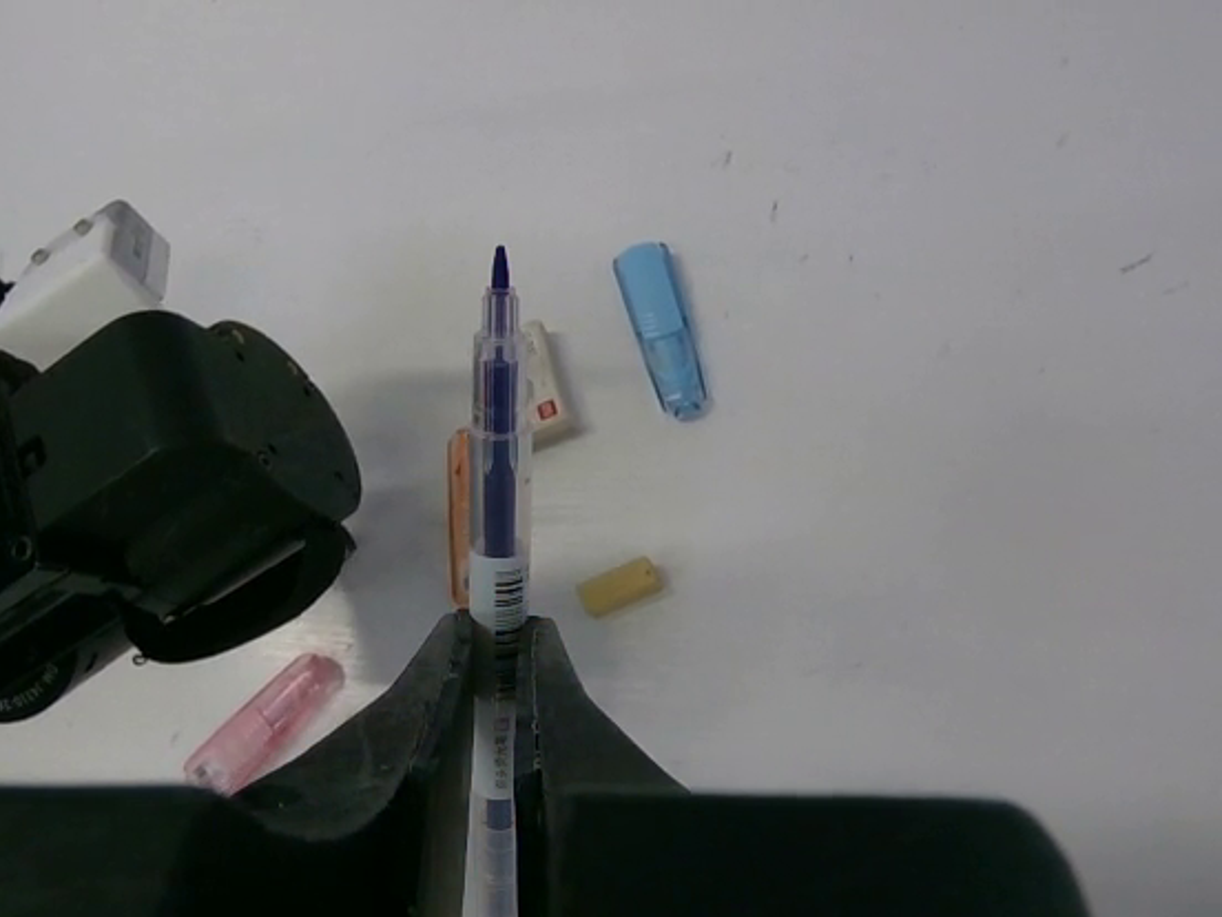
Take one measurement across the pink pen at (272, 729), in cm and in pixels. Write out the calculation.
Actual size: about 2.7 cm
Opposite edges: (246, 704), (287, 744)
Apparent size = sqrt((287 - 246)^2 + (744 - 704)^2) = 57 px
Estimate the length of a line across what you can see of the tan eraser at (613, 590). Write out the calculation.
Actual size: about 3.3 cm
Opposite edges: (584, 603), (657, 571)
Apparent size = sqrt((657 - 584)^2 + (603 - 571)^2) = 80 px
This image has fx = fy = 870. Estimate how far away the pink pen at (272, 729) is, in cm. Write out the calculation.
Depth = focal length * actual size / apparent size = 870 * 2.7 / 57 = 41.2 cm
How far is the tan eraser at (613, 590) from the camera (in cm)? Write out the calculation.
Depth = focal length * actual size / apparent size = 870 * 3.3 / 80 = 35.9 cm
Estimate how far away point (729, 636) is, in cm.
35.7
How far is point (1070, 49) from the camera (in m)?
0.374
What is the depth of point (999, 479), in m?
0.343
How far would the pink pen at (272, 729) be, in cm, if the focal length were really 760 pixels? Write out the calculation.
Depth = focal length * actual size / apparent size = 760 * 2.7 / 57 = 36.0 cm
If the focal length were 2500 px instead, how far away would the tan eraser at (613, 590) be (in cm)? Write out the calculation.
Depth = focal length * actual size / apparent size = 2500 * 3.3 / 80 = 103.1 cm
